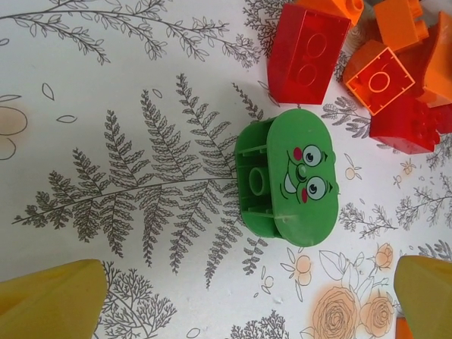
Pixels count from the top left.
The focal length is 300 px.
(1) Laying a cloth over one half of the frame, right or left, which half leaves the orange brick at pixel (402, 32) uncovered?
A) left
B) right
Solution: A) left
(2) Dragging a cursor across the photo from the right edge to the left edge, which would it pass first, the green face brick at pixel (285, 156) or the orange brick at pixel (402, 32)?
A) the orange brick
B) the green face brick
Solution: A) the orange brick
